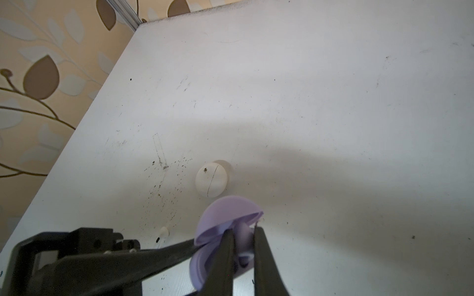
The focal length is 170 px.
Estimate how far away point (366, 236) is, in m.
0.182
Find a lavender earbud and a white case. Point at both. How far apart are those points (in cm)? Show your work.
Lavender earbud: at (244, 257), depth ≈ 9.7 cm
White case: at (210, 179), depth ≈ 24.2 cm
Difference across the image ≈ 4.9 cm
Depth difference = 24.2 - 9.7 = 14.5 cm
Total distance = √(difference across the image² + depth difference²) = √(4.9² + 14.5²) = 15.3 cm
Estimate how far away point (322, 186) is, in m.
0.214
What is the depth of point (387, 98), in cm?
23.3
